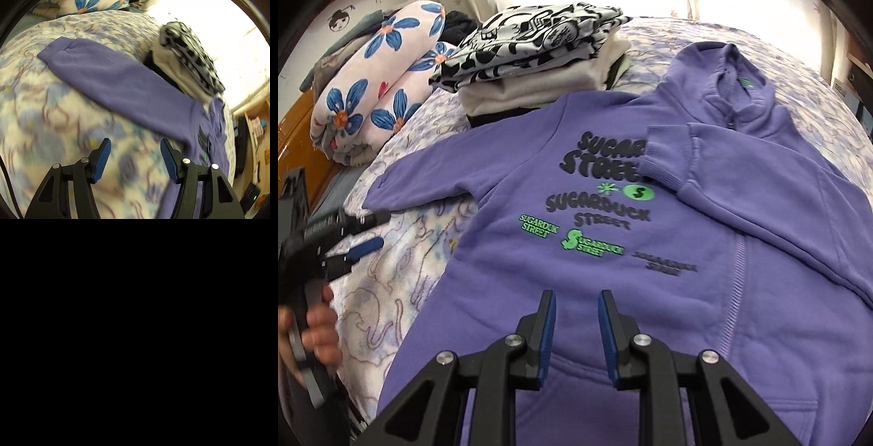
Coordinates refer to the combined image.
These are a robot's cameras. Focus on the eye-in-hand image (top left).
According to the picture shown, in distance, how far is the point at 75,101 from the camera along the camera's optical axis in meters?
0.13

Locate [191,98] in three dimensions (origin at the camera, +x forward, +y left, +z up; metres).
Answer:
(0.310, -0.192, 0.051)

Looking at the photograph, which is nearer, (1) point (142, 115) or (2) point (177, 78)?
(1) point (142, 115)

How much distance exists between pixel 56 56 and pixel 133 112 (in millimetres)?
178

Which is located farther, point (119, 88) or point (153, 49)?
point (153, 49)

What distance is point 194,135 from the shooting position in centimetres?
23.3

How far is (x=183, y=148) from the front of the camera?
0.21m

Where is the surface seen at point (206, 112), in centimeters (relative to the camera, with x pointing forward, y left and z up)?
(39.4, -33.3, 0.8)

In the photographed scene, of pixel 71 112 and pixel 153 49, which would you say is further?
pixel 153 49

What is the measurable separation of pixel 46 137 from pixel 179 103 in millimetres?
296

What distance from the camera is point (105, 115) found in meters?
0.15

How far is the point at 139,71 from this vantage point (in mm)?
220

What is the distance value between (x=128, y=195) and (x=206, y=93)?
359mm

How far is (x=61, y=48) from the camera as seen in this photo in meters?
0.14

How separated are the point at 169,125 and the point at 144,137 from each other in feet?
0.18

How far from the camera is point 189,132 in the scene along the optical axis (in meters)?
0.22

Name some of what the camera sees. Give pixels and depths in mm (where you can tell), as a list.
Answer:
- outstretched sleeve [118, 87]: 171 mm
- bedspread [42, 109]

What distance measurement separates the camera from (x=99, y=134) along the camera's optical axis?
13.5cm
